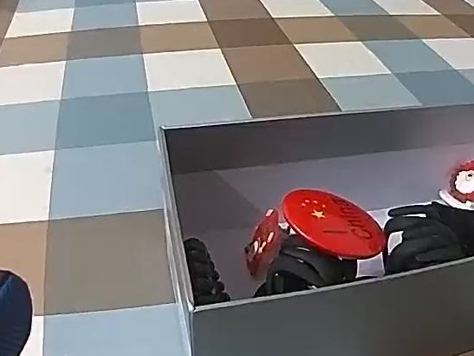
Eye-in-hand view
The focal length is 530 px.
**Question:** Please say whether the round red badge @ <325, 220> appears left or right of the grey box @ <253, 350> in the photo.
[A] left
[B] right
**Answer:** B

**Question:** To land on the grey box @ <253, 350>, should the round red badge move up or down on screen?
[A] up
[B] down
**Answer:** B

